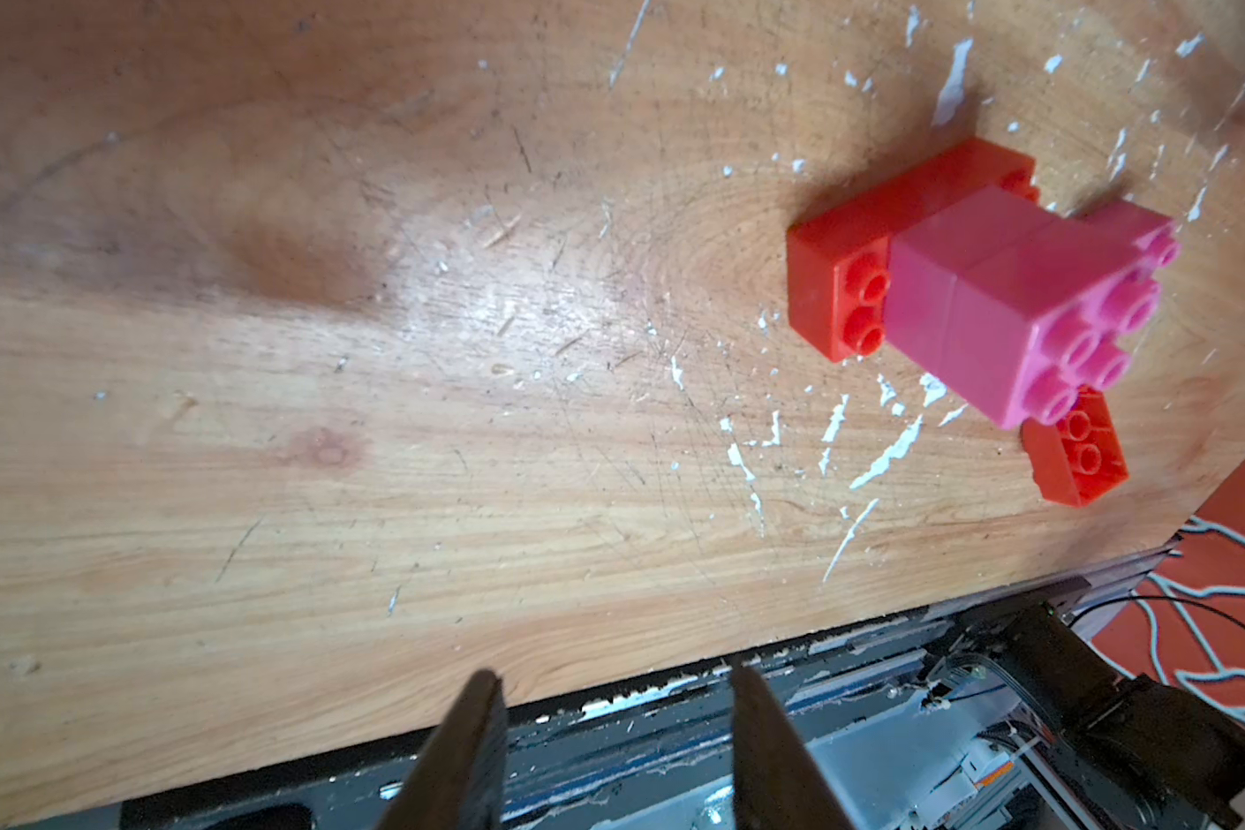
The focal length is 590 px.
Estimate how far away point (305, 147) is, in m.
0.10
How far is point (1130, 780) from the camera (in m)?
0.39
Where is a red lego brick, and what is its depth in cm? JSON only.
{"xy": [1077, 460], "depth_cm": 26.8}
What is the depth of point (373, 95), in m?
0.10
